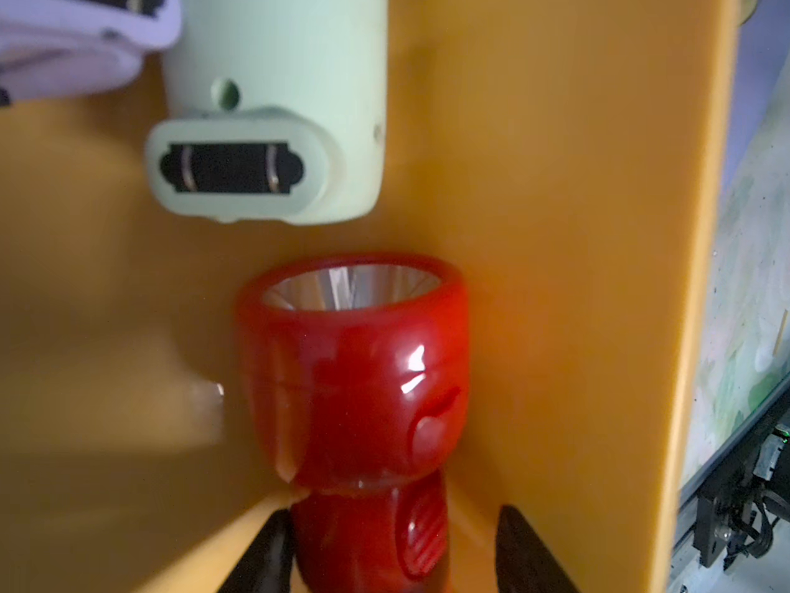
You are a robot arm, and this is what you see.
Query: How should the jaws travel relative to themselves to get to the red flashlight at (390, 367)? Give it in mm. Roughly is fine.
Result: left by 1, up by 46 and back by 10
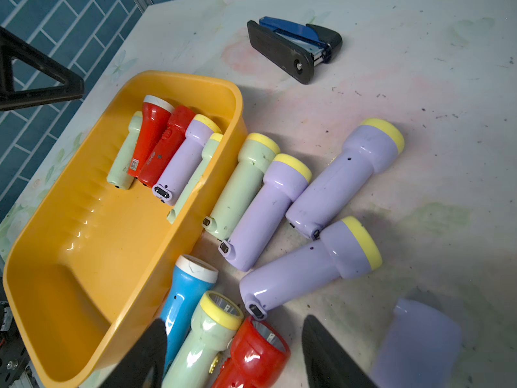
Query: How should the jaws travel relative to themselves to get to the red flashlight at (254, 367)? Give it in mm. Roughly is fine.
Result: right by 20, down by 101 and forward by 39
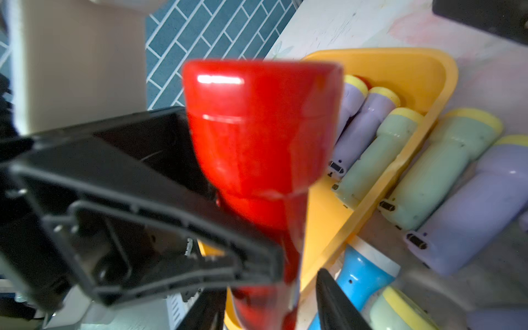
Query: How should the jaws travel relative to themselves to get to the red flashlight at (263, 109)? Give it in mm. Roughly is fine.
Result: left by 1, up by 80 and back by 18
